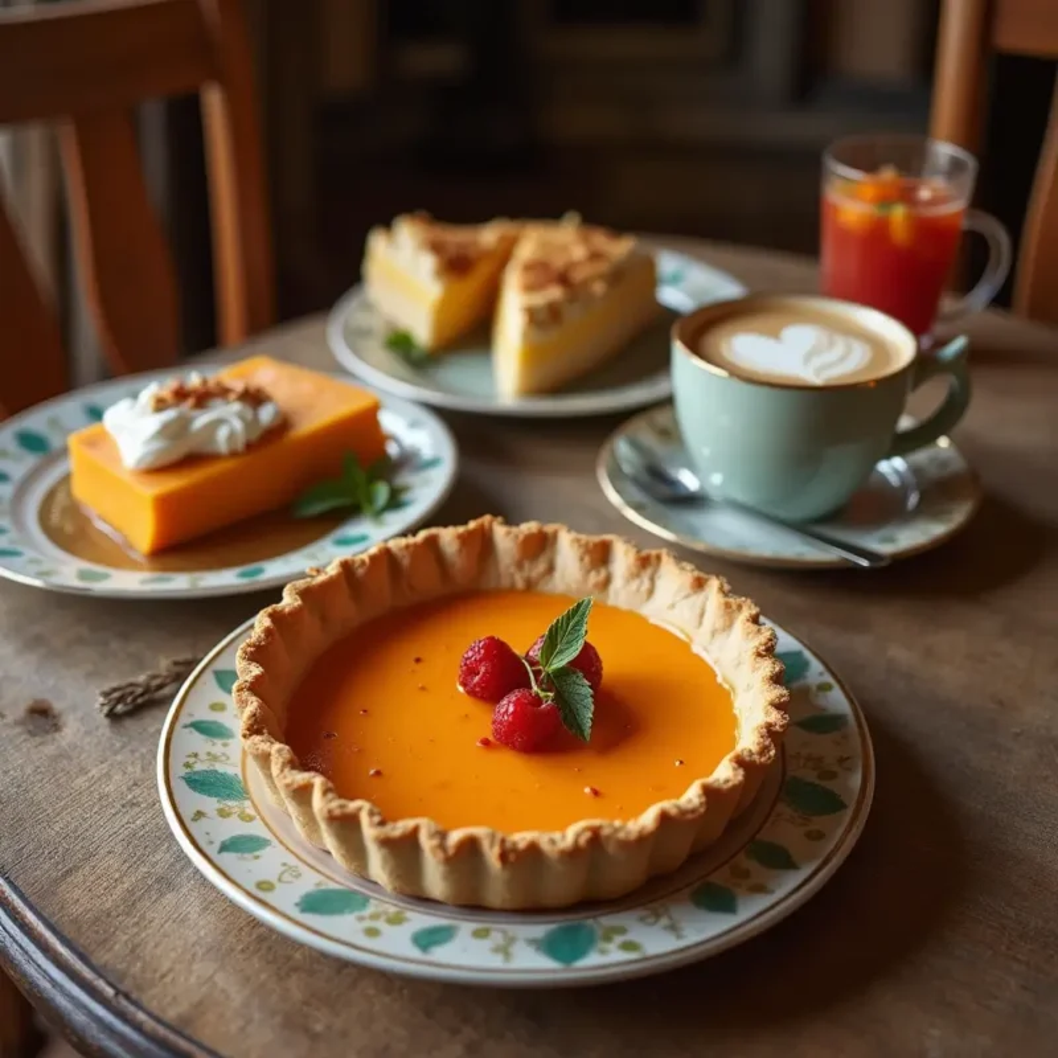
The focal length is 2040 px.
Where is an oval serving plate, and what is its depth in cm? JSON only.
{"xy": [474, 353], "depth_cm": 97.5}
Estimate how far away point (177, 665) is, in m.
0.715
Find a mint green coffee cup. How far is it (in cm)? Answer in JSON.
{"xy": [802, 398], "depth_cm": 77.4}
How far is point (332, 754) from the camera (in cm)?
64.4
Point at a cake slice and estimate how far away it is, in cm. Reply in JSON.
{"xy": [221, 475], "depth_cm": 78.6}
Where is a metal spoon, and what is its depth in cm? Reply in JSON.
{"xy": [693, 492], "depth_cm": 82.0}
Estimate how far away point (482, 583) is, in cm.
72.2
